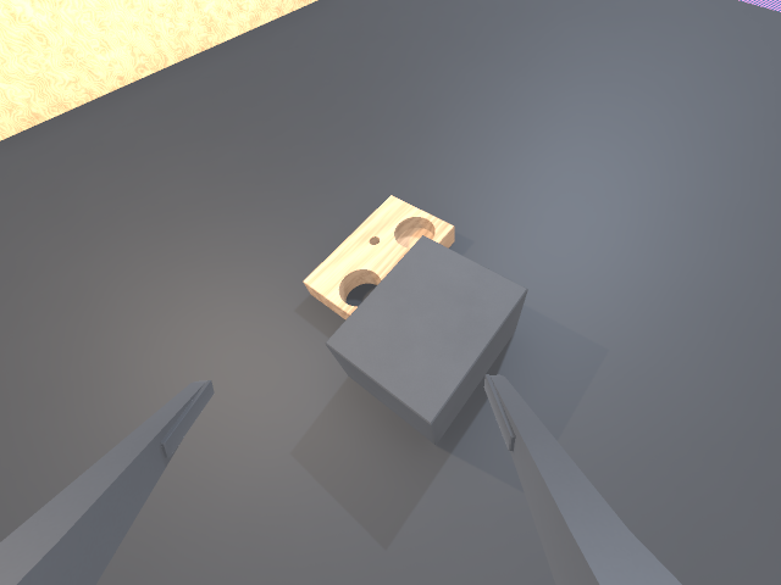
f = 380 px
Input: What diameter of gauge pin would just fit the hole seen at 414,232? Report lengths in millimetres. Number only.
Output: 35
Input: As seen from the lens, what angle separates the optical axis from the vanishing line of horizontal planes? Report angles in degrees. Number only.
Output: 57
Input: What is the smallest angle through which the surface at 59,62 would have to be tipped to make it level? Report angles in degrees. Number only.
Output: 90
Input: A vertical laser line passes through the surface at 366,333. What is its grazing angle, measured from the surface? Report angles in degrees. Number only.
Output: 90
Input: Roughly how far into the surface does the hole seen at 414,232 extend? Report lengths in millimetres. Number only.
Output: 15
